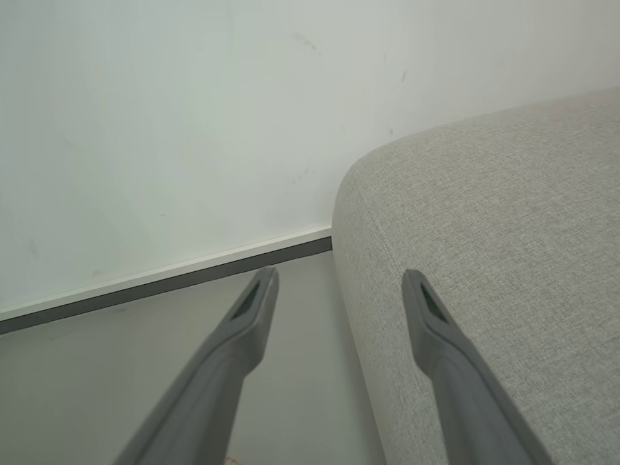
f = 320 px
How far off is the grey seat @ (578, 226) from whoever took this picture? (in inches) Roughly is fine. The grey seat @ (578, 226) sits about 7 in away.
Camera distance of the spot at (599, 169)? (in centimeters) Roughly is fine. The spot at (599, 169) sits about 21 cm away.
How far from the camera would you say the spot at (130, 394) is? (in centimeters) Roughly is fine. Looks like 58 cm.
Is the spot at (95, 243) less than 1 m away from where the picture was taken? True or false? True
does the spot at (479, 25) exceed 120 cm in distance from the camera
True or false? False
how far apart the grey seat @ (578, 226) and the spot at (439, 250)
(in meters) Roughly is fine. My estimate is 0.09 m.
